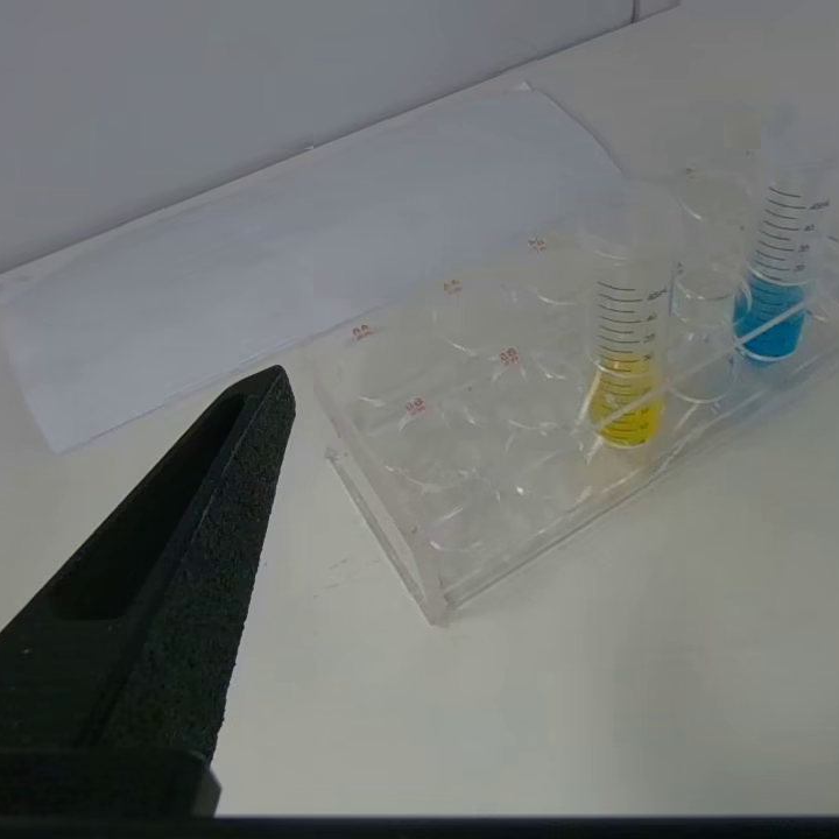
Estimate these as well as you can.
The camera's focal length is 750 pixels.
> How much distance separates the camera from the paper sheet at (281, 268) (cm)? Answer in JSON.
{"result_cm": 36.3}
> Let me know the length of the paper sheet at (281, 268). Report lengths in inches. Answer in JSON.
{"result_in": 12.1}
